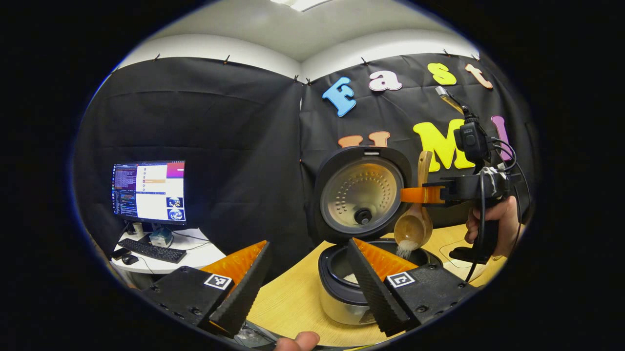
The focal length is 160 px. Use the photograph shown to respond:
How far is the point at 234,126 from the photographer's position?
738mm

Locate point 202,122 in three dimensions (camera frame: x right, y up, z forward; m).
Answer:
(-0.555, 0.320, 0.606)

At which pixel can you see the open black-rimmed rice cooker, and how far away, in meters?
(342, 287), 0.184 meters

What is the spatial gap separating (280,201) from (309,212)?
0.21 meters

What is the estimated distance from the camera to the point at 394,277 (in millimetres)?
62

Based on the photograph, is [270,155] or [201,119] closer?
[201,119]

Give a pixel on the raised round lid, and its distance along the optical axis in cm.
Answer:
[361, 195], 30.7 cm

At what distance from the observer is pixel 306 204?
1.00m

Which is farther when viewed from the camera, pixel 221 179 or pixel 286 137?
pixel 286 137

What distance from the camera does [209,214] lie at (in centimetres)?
66.9

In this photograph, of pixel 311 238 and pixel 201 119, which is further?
pixel 311 238

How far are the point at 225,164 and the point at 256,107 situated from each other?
1.419 feet

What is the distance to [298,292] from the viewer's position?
281mm

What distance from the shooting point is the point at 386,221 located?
12.45 inches

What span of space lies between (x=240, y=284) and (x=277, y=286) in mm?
349

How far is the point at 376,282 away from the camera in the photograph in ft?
0.21

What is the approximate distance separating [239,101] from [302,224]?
0.96 m

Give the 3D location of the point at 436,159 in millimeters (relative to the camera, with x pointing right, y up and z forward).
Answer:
(592, 93, 553)

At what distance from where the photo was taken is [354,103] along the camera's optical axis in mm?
827

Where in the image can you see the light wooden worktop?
[293,302]
